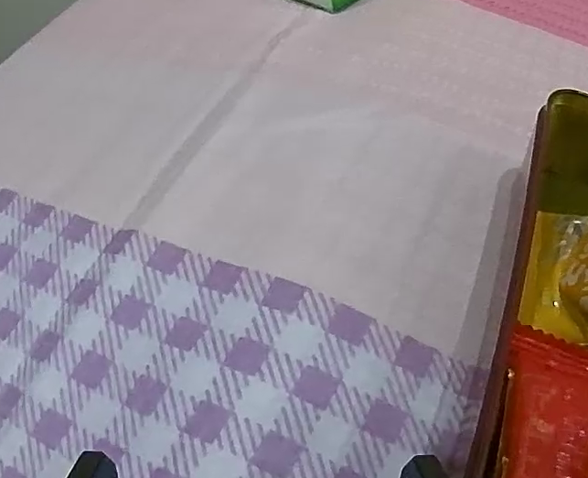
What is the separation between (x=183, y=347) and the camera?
195 mm

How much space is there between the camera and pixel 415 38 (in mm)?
314

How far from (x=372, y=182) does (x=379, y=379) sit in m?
0.091

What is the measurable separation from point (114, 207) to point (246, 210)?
59 mm

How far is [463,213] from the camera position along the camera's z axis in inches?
9.02

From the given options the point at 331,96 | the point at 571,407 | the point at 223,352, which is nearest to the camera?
the point at 571,407

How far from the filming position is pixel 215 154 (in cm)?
25.6

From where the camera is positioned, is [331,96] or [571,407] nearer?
[571,407]

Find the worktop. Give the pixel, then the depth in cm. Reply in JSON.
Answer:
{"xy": [161, 170], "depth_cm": 25.2}

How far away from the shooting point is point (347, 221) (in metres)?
0.227

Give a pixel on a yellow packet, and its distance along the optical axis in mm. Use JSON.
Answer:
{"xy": [587, 281], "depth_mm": 172}

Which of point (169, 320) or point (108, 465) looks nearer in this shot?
point (108, 465)

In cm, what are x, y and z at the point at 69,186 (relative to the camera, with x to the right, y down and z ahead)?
(-10.5, -2.7, 25.2)

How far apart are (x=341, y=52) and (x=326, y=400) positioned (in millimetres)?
201

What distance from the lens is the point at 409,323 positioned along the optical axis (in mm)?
198

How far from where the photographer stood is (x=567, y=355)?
0.514ft

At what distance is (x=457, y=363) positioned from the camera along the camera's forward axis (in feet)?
0.617

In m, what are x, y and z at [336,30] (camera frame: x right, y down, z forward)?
(0.027, -0.124, 0.320)

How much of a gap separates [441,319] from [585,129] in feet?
0.346

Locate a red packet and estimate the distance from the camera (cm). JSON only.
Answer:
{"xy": [563, 454], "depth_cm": 13.7}
